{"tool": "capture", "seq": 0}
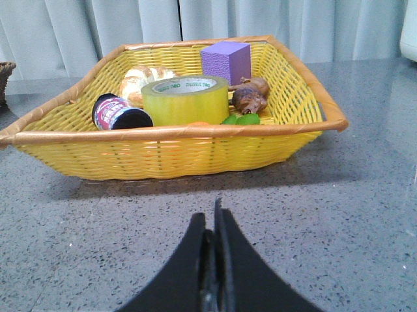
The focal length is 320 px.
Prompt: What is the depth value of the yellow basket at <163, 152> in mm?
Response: 267

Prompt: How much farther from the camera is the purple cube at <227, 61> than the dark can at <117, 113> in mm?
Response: 158

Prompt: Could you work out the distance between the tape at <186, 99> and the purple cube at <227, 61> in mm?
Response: 165

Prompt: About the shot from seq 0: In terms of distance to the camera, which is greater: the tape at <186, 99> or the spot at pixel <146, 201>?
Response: tape at <186, 99>

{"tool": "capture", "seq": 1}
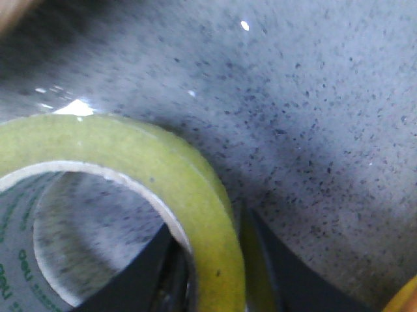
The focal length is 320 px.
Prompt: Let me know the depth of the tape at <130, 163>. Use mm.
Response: 95

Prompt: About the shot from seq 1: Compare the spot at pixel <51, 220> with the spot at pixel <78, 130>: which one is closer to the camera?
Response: spot at pixel <78, 130>

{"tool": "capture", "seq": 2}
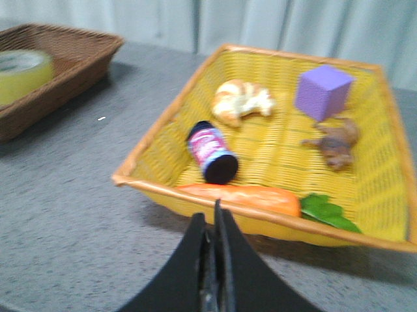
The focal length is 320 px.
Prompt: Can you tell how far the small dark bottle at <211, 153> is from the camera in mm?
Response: 371

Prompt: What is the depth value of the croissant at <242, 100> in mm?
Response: 499

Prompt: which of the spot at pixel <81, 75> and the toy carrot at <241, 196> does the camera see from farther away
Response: spot at pixel <81, 75>

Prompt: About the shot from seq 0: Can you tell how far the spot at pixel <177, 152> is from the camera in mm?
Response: 269

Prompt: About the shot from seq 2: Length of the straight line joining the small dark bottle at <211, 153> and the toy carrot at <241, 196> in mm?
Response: 65

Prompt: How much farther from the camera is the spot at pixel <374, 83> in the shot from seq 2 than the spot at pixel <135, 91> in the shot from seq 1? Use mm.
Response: 347

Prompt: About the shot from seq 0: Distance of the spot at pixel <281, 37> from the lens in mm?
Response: 713

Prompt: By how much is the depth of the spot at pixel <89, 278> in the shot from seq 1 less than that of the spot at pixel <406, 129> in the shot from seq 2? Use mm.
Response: 362

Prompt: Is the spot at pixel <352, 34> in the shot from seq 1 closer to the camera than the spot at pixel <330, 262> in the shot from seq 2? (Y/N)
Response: Y

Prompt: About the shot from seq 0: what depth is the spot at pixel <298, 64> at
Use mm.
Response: 400

